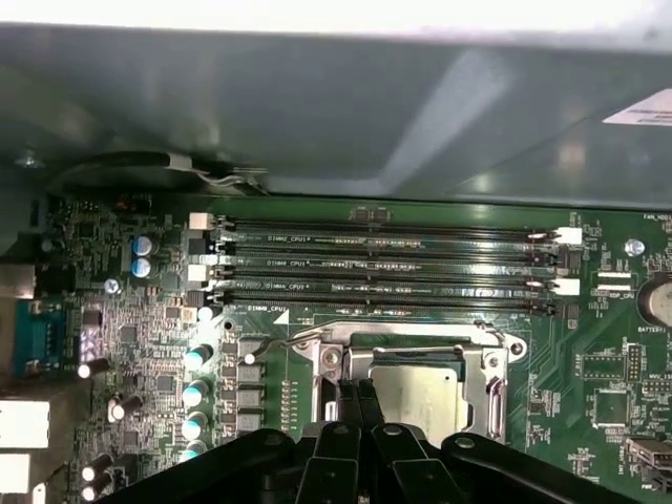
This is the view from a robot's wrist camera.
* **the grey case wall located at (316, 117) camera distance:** 96 millimetres
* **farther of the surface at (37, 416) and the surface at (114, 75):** the surface at (37, 416)
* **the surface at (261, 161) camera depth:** 144 millimetres
